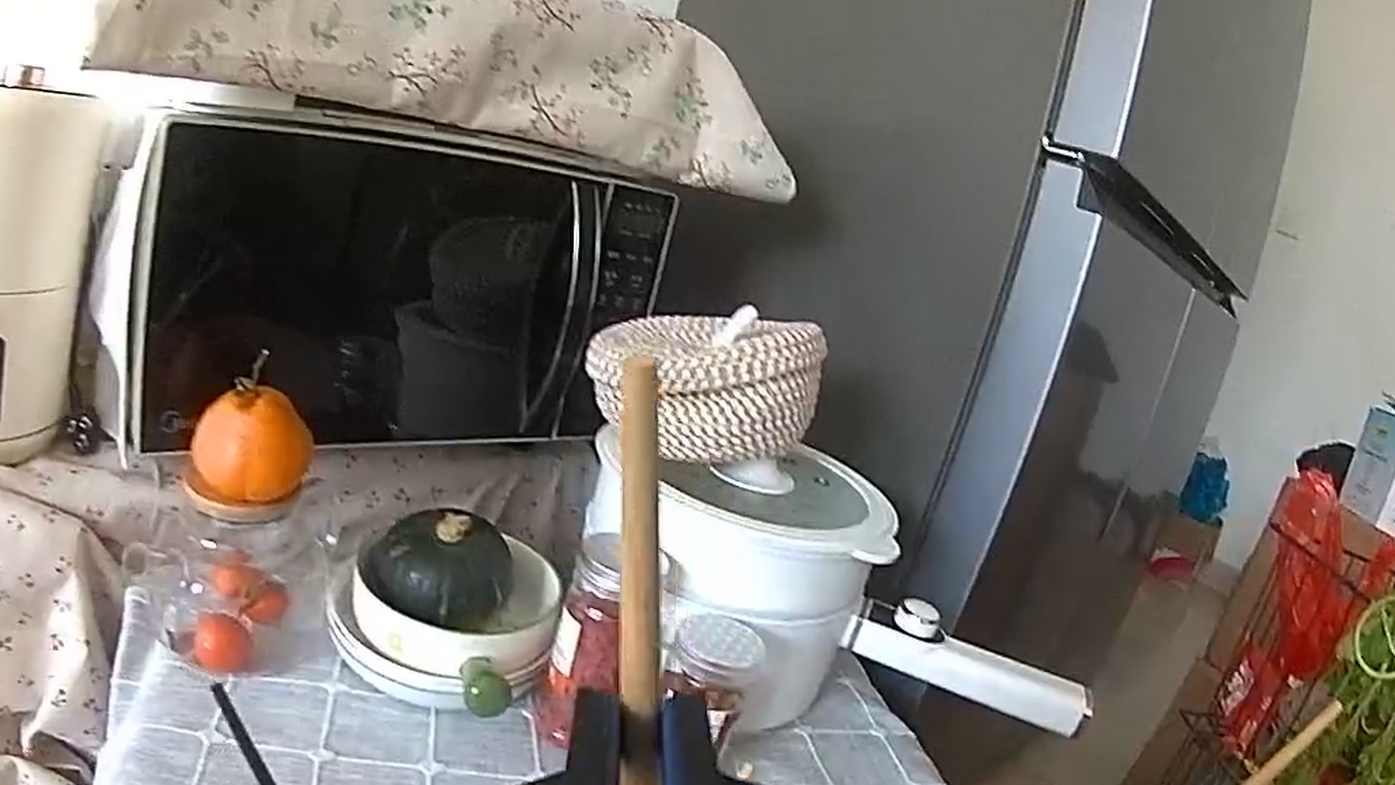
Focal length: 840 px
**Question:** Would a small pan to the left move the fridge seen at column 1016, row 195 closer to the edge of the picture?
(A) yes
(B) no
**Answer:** A

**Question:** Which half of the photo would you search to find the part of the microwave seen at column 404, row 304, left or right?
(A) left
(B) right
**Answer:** A

